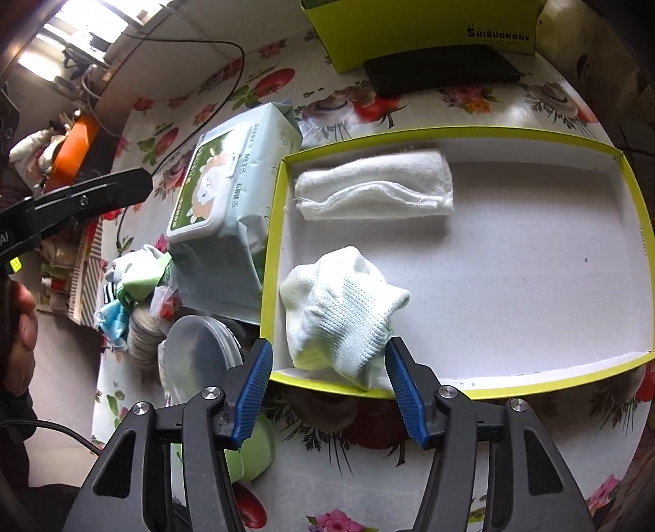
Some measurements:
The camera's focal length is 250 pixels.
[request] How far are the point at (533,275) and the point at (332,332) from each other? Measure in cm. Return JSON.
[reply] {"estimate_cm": 12.9}
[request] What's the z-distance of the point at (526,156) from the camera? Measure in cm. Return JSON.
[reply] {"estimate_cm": 12.2}
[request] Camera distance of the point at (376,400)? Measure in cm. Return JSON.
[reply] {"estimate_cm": 14.5}
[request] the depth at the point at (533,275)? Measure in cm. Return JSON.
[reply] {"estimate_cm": 11.8}
